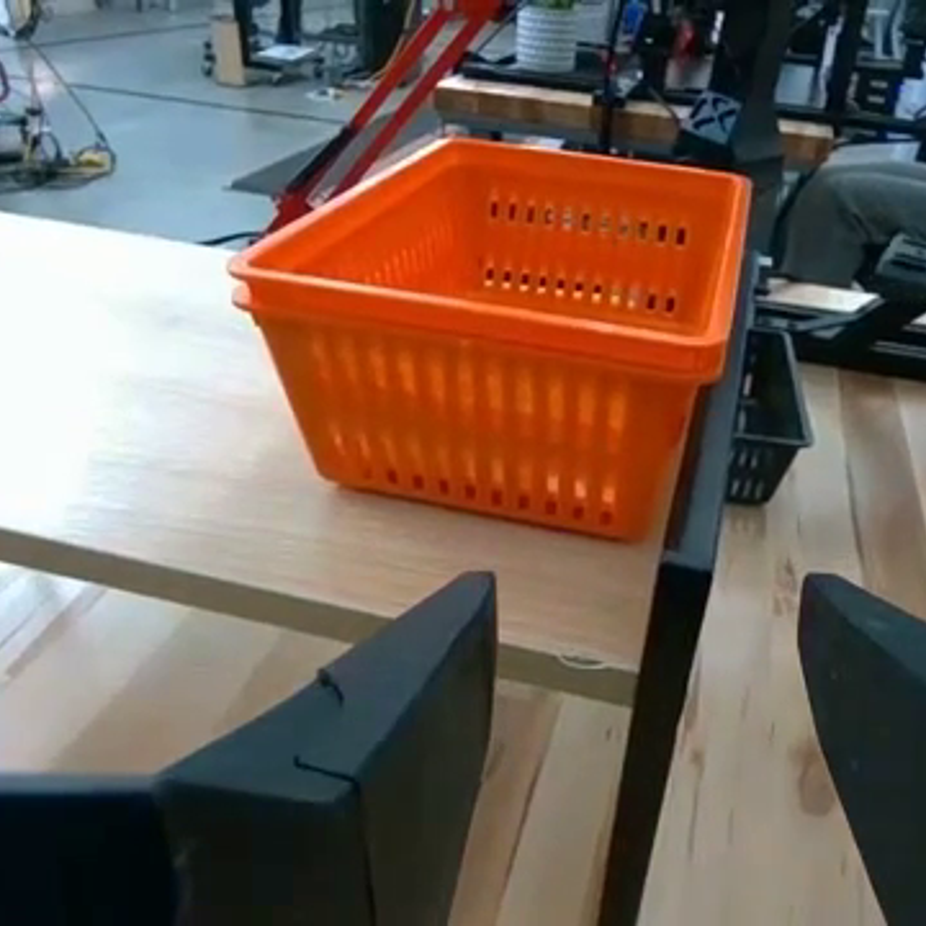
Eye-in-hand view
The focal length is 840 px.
Q: Seen through the front of a slide of this image, which side holds the black basket at <783, 415>, left or right?
A: right
B: left
A: A
Q: If you were aiming the camera, would you swing it left or right to put the black basket at <783, 415> dead centre?
A: right
B: left
A: A
